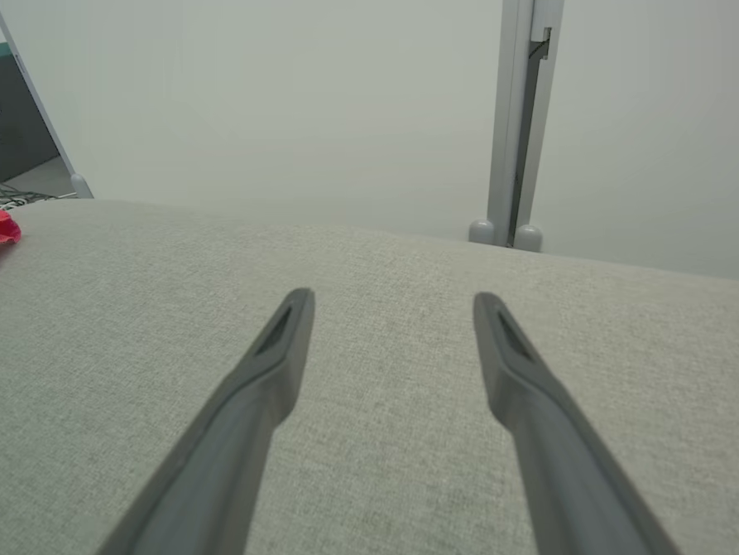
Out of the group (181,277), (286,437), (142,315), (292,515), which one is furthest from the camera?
(181,277)

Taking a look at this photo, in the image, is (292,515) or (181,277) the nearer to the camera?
(292,515)

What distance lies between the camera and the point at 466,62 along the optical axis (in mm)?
508

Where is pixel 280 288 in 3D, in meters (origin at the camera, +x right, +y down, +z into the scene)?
(-0.064, 0.008, 0.298)

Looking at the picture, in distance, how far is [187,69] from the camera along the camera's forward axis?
0.70 m

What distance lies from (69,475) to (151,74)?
752mm

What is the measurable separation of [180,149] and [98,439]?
0.73 metres

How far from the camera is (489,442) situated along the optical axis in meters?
0.18

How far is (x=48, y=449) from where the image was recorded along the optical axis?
0.664ft

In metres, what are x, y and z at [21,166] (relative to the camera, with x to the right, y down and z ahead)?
(-1.536, -0.492, 1.829)

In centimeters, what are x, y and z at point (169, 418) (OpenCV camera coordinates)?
(-10.2, 7.2, 20.9)

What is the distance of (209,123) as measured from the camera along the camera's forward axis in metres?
0.74

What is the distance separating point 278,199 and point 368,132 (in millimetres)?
243

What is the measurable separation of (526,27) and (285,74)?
35.3 centimetres

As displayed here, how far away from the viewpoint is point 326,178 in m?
0.70

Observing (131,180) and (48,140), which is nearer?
(131,180)

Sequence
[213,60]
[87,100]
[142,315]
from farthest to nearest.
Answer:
[87,100], [213,60], [142,315]

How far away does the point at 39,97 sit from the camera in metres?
0.90

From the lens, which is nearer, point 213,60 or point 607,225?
point 607,225

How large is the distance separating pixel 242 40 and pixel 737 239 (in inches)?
29.49

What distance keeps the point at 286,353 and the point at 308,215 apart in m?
0.70

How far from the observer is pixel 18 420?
0.720 ft

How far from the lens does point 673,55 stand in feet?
1.35
